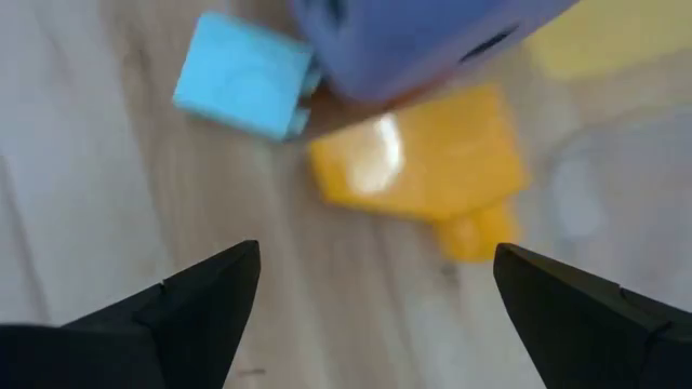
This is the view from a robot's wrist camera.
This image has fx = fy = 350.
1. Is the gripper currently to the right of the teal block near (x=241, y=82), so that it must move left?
Yes
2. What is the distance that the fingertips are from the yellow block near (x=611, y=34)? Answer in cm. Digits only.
14.6
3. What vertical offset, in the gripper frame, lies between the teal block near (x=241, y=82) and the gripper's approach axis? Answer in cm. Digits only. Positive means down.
-5.0
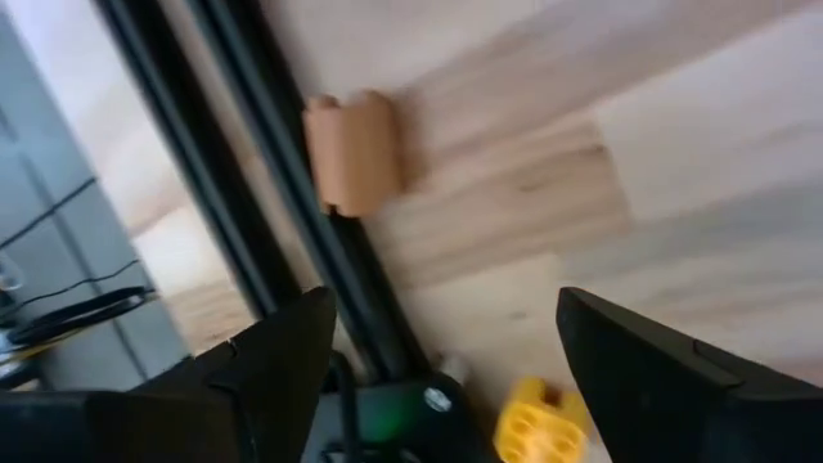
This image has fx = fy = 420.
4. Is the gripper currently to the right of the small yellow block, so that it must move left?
No
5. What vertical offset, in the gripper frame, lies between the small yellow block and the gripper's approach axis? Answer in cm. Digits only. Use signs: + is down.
6.7
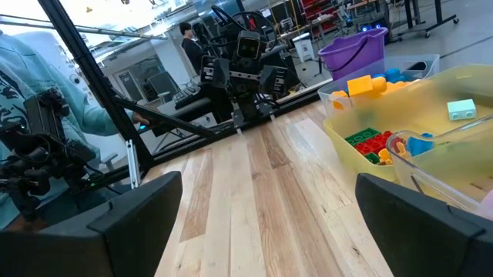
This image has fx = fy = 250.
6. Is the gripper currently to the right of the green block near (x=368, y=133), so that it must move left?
No
